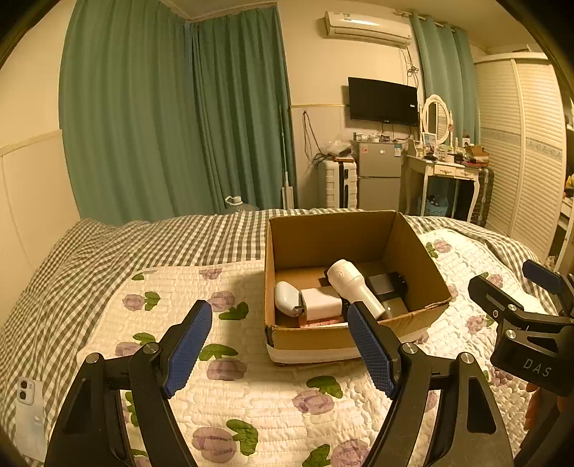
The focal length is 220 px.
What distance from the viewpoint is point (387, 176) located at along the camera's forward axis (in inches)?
65.21

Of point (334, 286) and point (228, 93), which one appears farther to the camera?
point (228, 93)

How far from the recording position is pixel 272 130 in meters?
1.964

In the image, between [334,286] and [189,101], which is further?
[189,101]

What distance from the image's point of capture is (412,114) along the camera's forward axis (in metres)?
1.588

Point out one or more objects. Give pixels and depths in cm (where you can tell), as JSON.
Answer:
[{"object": "black box", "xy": [387, 283], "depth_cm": 29.9}, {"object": "white phone", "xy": [28, 410]}, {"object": "white rounded case", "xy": [287, 304], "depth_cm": 29.4}, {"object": "white block", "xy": [320, 304], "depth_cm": 28.6}, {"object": "open cardboard box", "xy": [416, 251], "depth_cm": 27.4}]

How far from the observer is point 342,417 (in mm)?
185

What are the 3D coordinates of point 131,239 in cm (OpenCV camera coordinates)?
(-41.6, -1.9, 52.7)

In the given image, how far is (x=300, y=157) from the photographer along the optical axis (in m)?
2.028

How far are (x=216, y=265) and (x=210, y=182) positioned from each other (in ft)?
6.520

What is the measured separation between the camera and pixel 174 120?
144.1 cm

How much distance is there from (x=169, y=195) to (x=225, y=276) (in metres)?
1.378

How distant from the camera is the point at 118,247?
484 mm

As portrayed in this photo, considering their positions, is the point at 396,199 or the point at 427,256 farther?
the point at 396,199

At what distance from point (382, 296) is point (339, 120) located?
200.9cm

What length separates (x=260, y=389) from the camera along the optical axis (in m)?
0.225

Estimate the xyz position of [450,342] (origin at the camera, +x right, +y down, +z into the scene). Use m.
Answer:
(0.255, 0.143, 0.231)

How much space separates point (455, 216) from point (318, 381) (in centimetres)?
265.3
